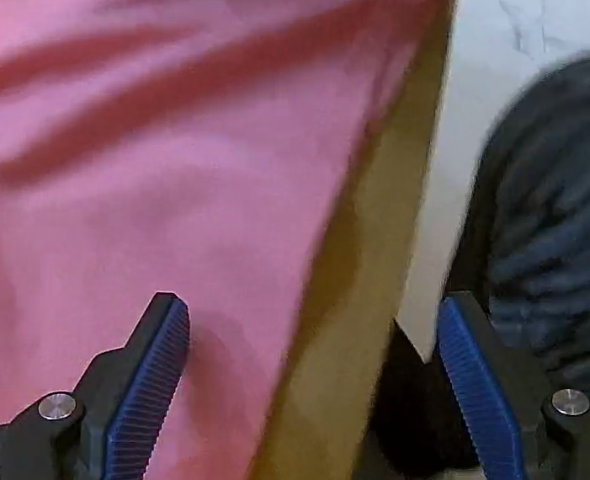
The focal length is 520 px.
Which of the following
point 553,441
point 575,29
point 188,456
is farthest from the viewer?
point 575,29

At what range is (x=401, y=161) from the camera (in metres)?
0.156

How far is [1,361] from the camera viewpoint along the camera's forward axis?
0.391 ft

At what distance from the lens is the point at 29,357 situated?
12.1 cm

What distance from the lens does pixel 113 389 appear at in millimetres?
85

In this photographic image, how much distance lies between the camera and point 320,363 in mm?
133

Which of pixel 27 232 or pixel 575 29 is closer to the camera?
pixel 27 232

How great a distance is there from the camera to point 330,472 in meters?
0.124

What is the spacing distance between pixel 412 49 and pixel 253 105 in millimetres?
61

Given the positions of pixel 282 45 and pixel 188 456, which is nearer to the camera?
pixel 188 456

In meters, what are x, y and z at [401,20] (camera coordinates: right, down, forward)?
(0.038, -0.077, 0.168)

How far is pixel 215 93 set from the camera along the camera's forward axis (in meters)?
0.152

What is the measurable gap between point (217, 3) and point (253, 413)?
130 millimetres

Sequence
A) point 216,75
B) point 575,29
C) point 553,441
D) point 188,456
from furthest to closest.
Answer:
point 575,29, point 216,75, point 188,456, point 553,441

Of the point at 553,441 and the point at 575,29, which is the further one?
the point at 575,29

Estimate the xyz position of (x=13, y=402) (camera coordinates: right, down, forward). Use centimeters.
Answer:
(-7.3, 4.5, 11.6)

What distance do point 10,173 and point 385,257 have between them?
0.369 ft

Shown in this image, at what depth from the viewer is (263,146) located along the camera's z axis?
149 millimetres

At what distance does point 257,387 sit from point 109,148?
7.9 cm

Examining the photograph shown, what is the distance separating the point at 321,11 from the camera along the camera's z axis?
0.162 metres

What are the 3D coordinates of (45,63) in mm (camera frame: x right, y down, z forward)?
(-83, -54, 147)
